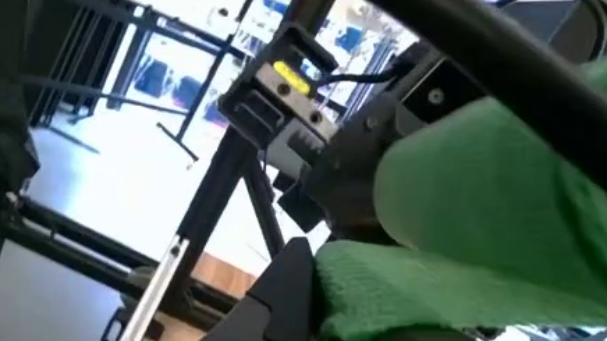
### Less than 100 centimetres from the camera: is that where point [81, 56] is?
no

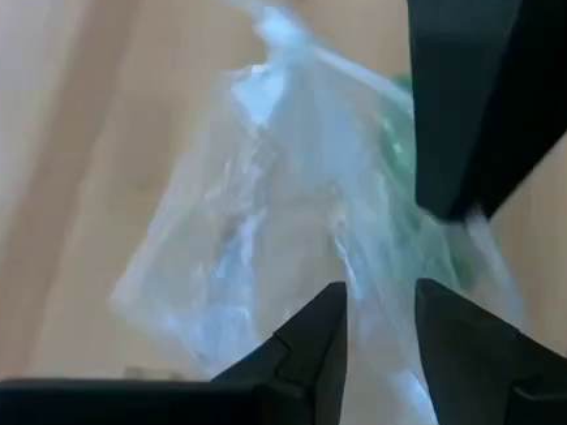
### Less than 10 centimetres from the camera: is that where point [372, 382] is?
no

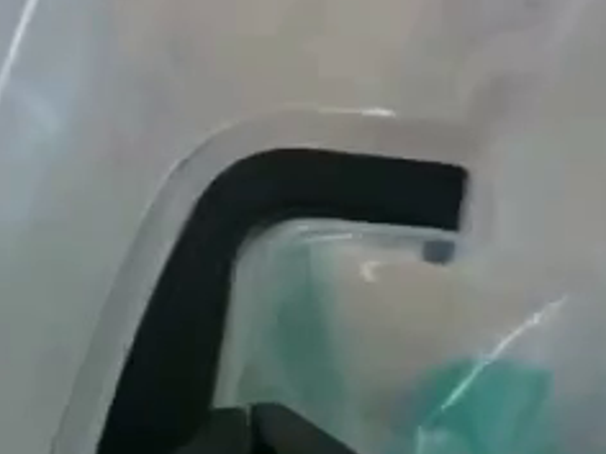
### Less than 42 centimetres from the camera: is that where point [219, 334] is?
yes

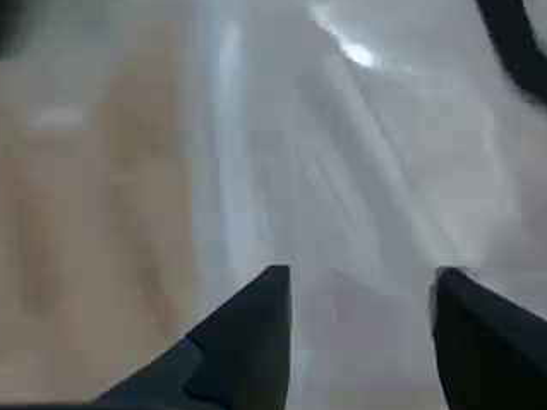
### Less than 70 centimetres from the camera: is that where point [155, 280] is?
yes

